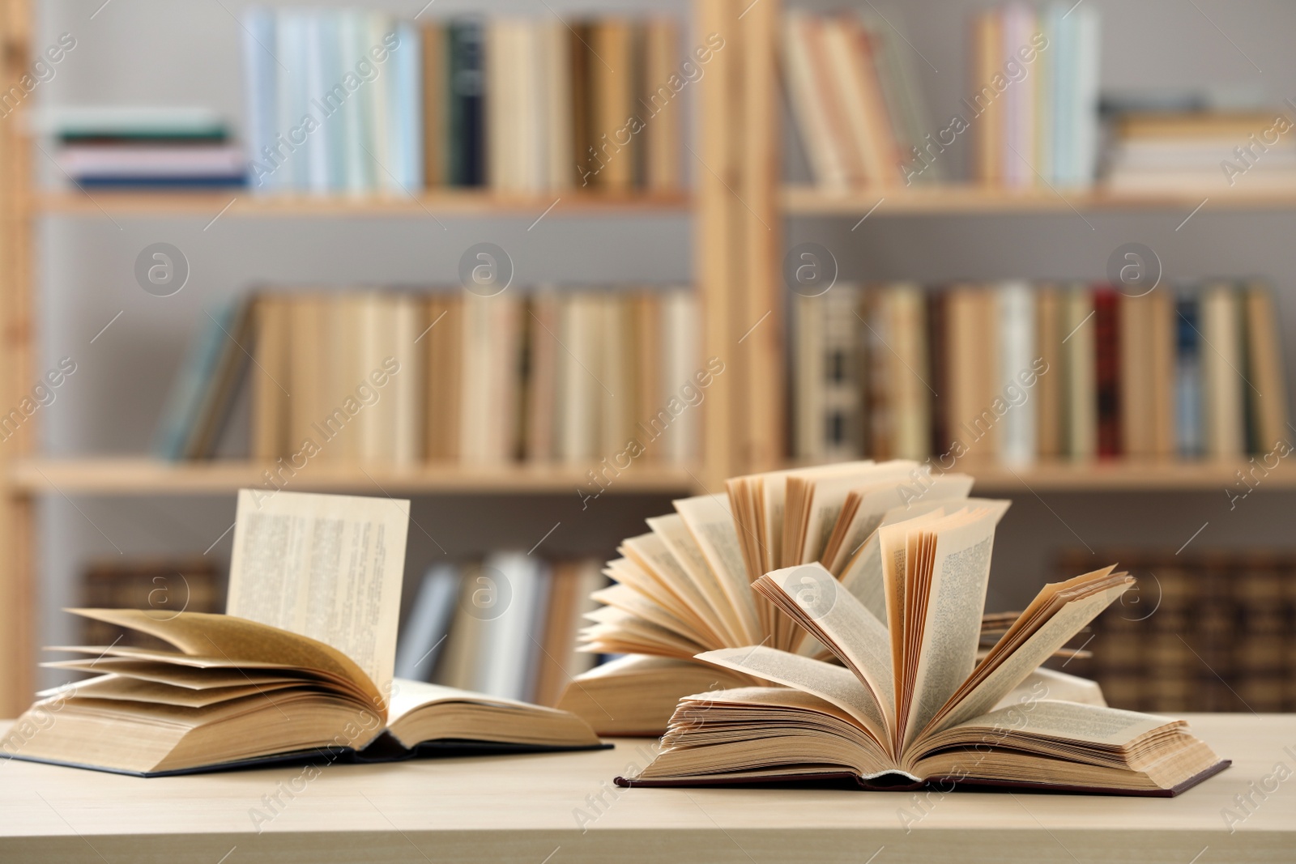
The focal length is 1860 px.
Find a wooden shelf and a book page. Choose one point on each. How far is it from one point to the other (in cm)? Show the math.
Wooden shelf: pixel (319, 479), depth: about 188.9 cm
Book page: pixel (950, 617), depth: about 100.7 cm
Gap across the image: about 50.1 cm
Depth gap = 188.9 - 100.7 = 88.2 cm
Straight-line distance = sqrt(gap across the image^2 + depth gap^2) = sqrt(50.1^2 + 88.2^2) = 101.4 cm
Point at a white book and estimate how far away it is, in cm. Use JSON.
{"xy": [1016, 368], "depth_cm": 190.4}
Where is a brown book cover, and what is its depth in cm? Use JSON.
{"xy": [661, 108], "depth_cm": 191.1}
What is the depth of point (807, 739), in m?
1.01
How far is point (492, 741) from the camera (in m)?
1.08
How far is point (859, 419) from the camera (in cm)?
191.4
